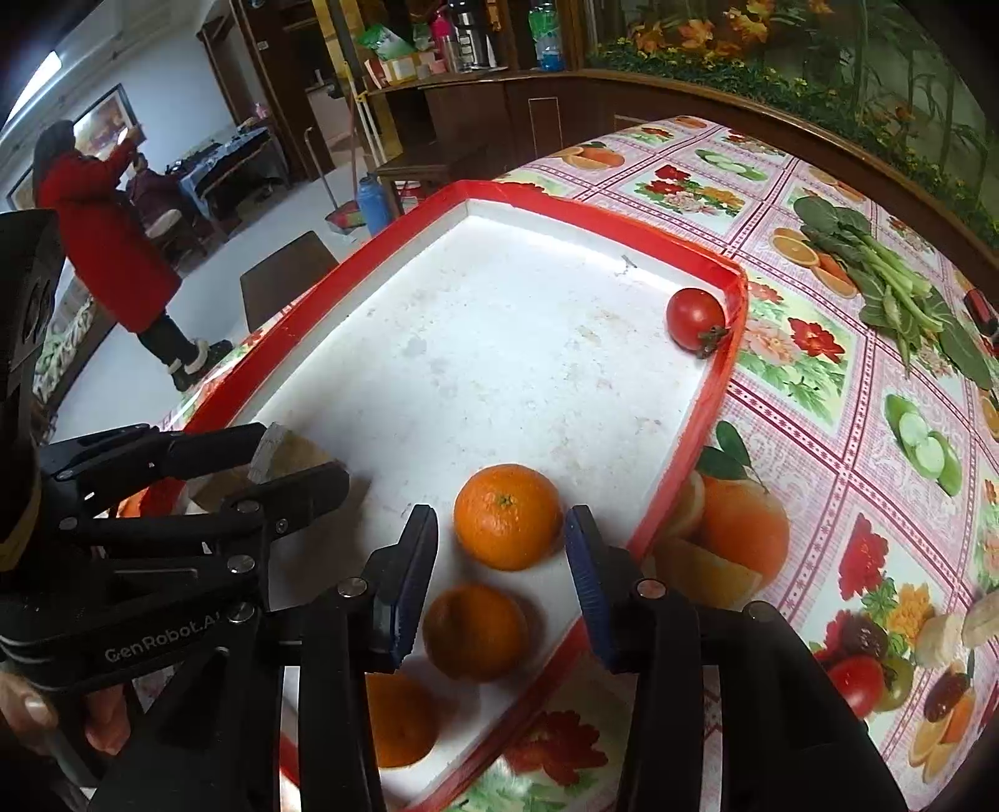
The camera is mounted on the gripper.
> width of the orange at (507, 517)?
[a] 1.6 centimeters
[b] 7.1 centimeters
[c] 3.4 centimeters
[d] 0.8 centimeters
[c]
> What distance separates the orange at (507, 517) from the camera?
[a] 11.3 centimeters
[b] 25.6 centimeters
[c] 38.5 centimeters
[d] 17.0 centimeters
[a]
